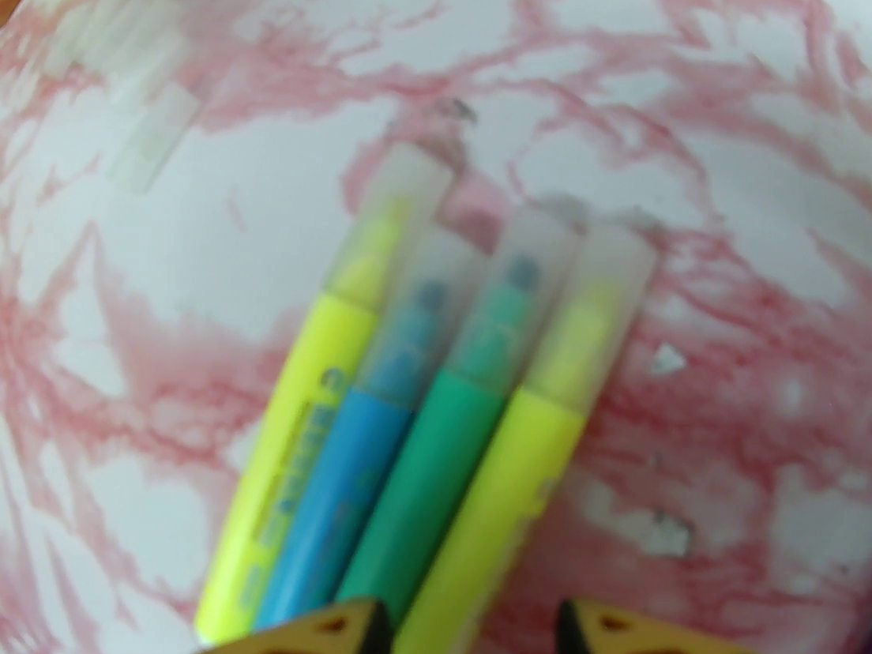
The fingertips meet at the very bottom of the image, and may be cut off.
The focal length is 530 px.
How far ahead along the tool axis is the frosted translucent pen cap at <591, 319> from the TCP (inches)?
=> 1.3 in
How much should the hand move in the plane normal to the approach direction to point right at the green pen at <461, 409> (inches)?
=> Left: 0.2 in; up: 1.3 in
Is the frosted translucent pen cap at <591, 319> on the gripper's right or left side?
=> Right
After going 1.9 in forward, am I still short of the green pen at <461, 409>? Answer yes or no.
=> No
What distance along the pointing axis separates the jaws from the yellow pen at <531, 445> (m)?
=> 0.021 m
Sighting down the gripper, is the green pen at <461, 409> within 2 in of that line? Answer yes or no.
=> Yes
